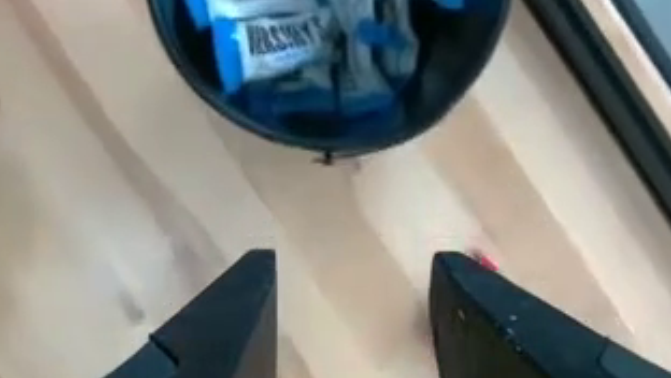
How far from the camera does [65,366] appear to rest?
1.244 ft

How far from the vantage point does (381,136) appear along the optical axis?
0.287 meters

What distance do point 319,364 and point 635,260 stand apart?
7.33 inches

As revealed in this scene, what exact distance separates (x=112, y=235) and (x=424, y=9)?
205 millimetres

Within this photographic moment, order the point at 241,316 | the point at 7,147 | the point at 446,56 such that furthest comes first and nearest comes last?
the point at 7,147 > the point at 446,56 > the point at 241,316

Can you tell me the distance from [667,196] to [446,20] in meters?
0.165

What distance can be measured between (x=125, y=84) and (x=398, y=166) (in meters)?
0.157

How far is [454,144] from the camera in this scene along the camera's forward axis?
1.289 feet

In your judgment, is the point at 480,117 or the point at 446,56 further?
the point at 480,117

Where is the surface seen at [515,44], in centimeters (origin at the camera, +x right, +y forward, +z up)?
(10.0, 39.5, 8.1)

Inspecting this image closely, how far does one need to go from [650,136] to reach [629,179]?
0.090ft

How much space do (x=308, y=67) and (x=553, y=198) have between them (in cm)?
15.6

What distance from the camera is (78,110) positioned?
378 millimetres

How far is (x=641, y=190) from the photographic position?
1.312 feet

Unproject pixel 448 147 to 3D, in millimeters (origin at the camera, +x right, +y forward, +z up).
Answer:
(62, 393, 24)

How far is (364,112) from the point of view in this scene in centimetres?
36.6

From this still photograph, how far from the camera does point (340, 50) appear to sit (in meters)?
0.363

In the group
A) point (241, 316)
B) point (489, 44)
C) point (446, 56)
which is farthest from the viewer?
point (446, 56)

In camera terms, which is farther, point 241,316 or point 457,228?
point 457,228

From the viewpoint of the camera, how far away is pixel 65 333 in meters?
0.379

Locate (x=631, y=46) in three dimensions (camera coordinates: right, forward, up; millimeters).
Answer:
(164, 395, 80)

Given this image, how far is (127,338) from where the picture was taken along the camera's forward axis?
0.382 metres

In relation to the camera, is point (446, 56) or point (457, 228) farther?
point (457, 228)
